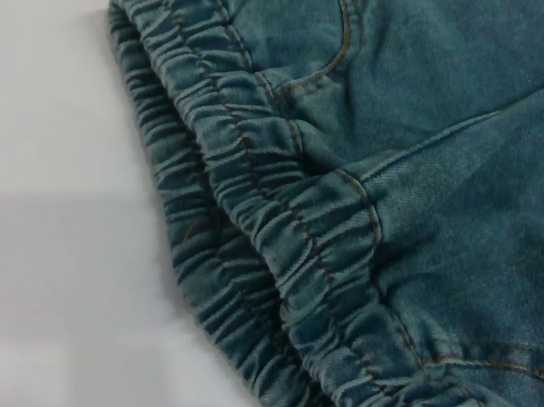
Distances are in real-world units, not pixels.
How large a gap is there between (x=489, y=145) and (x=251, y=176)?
0.362 feet

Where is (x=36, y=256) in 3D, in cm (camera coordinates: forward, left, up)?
(20.4, 8.4, -1.9)

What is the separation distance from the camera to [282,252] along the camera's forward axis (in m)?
0.21

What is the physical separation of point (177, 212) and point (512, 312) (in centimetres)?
13.6

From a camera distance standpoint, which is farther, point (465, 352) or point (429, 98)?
point (429, 98)

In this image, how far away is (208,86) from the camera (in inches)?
9.08

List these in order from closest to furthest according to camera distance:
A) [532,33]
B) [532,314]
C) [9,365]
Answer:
[9,365]
[532,314]
[532,33]

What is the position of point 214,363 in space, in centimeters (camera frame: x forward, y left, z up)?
(20.6, 2.1, -5.8)

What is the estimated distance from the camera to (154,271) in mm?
213

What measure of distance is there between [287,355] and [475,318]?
0.08 metres

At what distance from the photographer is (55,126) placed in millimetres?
225

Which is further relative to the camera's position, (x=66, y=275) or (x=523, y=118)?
(x=523, y=118)

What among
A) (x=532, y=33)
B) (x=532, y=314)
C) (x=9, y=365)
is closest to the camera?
(x=9, y=365)

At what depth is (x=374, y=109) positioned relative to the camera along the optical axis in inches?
9.98

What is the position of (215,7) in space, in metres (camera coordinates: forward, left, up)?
(0.251, 0.025, 0.086)

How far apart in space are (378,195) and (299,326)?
62mm

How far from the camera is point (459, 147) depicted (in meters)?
0.25

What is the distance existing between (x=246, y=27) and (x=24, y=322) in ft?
0.49

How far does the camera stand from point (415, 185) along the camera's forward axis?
0.23 meters

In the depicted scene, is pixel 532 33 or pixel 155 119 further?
pixel 532 33

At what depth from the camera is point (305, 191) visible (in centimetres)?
22.4

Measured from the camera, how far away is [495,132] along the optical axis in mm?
261

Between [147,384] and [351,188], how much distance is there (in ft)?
0.34
